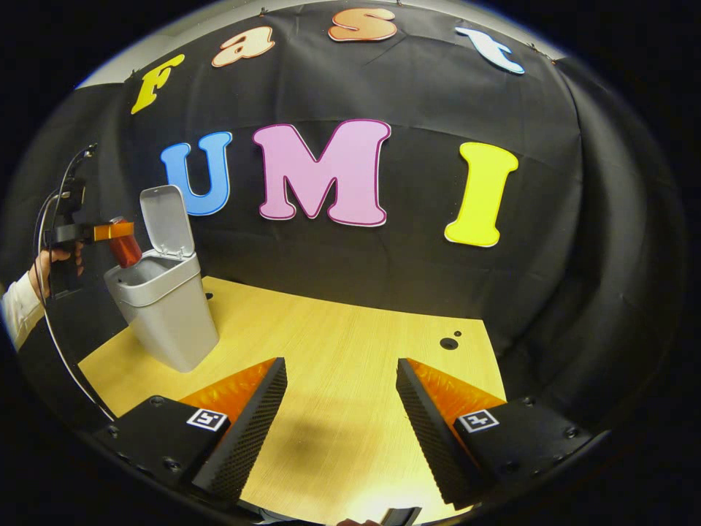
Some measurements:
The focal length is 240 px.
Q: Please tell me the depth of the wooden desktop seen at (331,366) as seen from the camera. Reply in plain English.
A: The wooden desktop seen at (331,366) sits 0.510m from the camera.
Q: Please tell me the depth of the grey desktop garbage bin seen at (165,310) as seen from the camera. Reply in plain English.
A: The grey desktop garbage bin seen at (165,310) sits 0.360m from the camera.
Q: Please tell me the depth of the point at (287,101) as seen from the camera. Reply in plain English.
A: The point at (287,101) sits 0.436m from the camera.
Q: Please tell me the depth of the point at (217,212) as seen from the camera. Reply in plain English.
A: The point at (217,212) sits 0.672m from the camera.
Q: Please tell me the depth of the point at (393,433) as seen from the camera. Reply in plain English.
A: The point at (393,433) sits 0.331m from the camera.
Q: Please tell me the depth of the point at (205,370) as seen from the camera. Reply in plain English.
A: The point at (205,370) sits 0.437m from the camera.
